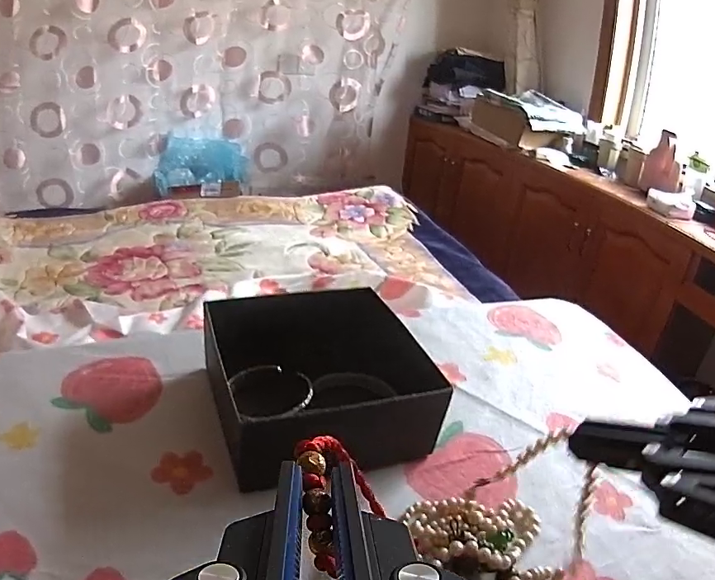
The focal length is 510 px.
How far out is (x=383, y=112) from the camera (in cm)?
228.7

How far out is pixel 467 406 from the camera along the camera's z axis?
36.6cm

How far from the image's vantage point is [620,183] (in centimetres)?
161.9

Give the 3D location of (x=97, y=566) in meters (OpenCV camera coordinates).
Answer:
(-0.131, 0.138, 0.205)

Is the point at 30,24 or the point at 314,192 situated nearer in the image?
the point at 30,24

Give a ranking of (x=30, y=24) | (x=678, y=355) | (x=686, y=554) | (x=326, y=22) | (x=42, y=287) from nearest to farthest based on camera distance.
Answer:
(x=686, y=554) < (x=42, y=287) < (x=678, y=355) < (x=30, y=24) < (x=326, y=22)

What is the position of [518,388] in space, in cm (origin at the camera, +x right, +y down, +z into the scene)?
(13.3, 7.8, 39.7)

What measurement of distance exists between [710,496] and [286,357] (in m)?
0.292

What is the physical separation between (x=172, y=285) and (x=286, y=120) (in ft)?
4.297

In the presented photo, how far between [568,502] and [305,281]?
0.860 metres

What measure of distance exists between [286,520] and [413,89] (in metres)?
2.444

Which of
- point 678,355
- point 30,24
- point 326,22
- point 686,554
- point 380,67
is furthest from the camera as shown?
point 380,67

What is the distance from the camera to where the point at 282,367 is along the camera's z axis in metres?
0.369

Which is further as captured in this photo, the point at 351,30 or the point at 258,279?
the point at 351,30

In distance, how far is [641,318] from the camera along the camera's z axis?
1.342 meters

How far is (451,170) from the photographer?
2146 millimetres

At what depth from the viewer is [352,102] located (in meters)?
2.182

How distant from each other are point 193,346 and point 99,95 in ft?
6.000

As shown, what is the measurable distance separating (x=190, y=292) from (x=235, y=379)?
73.7 centimetres

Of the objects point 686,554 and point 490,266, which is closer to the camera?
point 686,554

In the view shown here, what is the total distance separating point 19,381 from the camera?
1.039 feet

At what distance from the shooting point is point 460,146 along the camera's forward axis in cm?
207.9

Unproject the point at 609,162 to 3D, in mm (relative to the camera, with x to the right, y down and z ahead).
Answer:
(970, -509, 1748)
